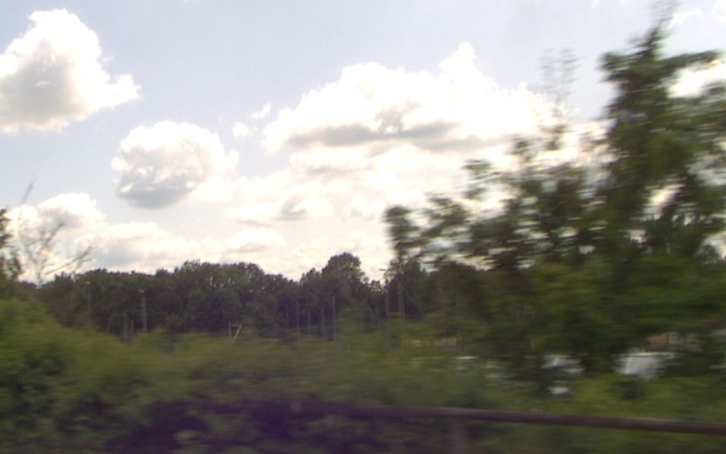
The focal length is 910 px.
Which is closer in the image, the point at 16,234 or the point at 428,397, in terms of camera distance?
the point at 428,397

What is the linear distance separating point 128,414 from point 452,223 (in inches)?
143

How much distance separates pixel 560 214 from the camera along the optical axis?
29.5ft

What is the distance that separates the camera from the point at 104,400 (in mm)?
7850

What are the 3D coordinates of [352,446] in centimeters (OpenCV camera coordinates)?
(-9, 164, 704)

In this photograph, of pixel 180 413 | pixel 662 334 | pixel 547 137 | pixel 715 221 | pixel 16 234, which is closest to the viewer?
pixel 180 413

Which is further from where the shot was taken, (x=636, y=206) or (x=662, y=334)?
(x=636, y=206)

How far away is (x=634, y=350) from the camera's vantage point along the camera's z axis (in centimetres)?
937

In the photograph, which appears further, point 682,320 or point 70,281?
point 70,281

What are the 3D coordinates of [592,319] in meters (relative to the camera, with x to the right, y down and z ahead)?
(1.87, 0.74, 7.71)

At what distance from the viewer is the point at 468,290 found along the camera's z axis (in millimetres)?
9574

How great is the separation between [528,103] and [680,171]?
5.46 feet

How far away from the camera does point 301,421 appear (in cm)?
710

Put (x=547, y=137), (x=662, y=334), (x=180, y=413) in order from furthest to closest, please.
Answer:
(x=547, y=137) > (x=662, y=334) > (x=180, y=413)

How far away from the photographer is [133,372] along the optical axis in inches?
321

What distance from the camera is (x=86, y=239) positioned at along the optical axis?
16925 mm

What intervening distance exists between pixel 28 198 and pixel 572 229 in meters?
11.6

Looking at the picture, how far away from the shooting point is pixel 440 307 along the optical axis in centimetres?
993

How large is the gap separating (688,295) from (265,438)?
431 cm

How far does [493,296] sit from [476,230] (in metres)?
1.14

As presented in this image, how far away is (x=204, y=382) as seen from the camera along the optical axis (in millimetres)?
7606

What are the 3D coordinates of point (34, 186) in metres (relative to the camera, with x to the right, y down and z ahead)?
(-6.27, -0.75, 17.01)

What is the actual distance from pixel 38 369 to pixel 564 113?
5.87 metres
